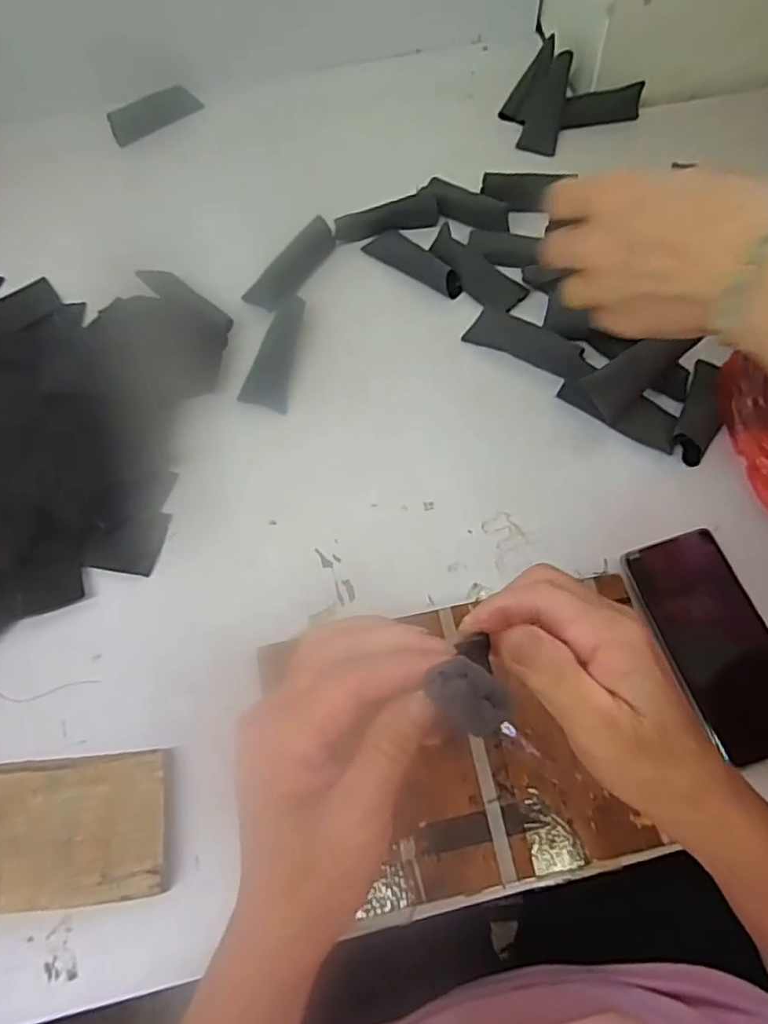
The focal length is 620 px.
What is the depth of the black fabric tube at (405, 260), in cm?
59.1
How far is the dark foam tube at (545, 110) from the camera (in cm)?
67.3
